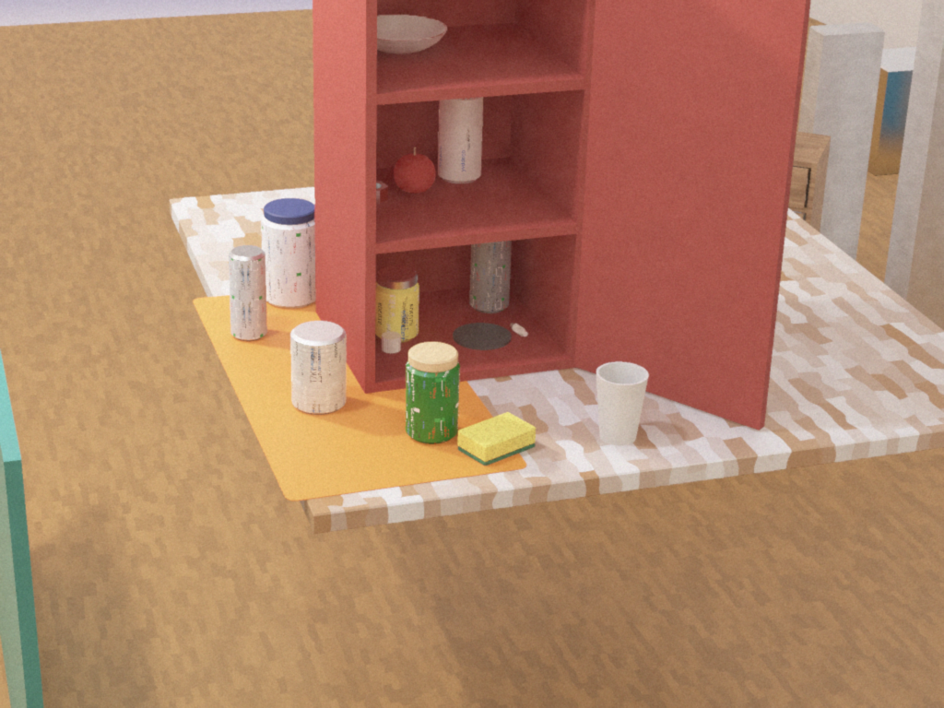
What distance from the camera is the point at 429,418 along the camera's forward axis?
240.3 cm

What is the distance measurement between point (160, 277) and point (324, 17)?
2.282 m

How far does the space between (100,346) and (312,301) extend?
1652 mm

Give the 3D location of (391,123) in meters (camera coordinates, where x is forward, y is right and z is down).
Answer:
(2.703, -0.119, -0.338)

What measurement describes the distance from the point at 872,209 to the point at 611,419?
10.070 ft

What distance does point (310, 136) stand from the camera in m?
5.728

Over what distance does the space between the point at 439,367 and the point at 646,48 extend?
19.46 inches

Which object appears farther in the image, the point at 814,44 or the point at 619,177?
the point at 814,44

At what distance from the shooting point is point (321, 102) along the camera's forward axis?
2605mm

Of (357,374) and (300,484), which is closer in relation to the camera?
(300,484)

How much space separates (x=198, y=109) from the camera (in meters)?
5.942

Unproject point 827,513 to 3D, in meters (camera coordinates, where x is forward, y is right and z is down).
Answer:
(3.727, 0.721, 0.324)

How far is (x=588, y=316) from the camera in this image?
2.596 meters

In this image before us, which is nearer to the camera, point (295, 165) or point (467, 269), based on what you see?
point (467, 269)

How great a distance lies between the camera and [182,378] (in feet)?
13.769

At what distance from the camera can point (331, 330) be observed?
8.129ft

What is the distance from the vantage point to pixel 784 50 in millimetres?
2265
